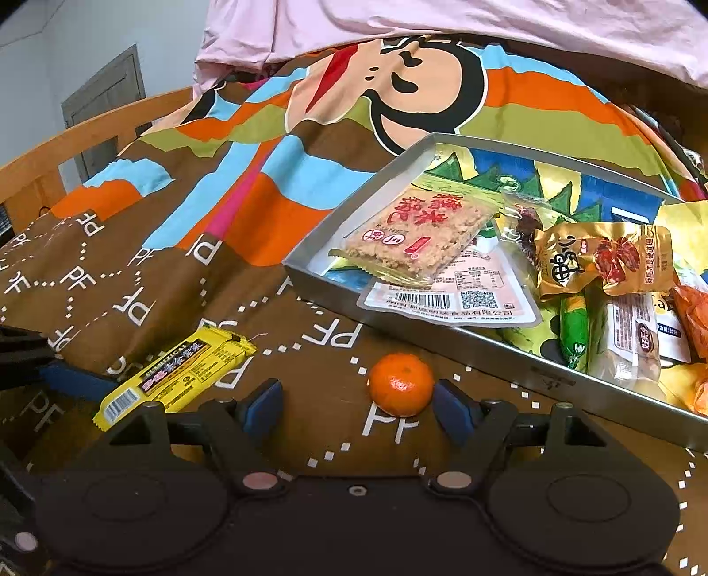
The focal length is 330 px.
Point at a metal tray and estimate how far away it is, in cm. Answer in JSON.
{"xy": [575, 380], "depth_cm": 12.9}
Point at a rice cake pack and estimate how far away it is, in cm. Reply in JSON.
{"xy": [411, 239], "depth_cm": 21.4}
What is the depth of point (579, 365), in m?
0.15
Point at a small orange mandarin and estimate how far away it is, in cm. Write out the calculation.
Location: (400, 383)
Edges: (394, 416), (406, 353)
Apparent span = sqrt((406 - 394)^2 + (416 - 353)^2) = 64 px
Physical span ≈ 3.2 cm
Depth = focal length * physical span / apparent span = 330 * 3.2 / 64 = 16.5 cm
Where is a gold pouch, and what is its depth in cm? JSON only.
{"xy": [598, 261], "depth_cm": 16.1}
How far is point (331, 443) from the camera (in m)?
0.15
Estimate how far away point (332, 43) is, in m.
0.49
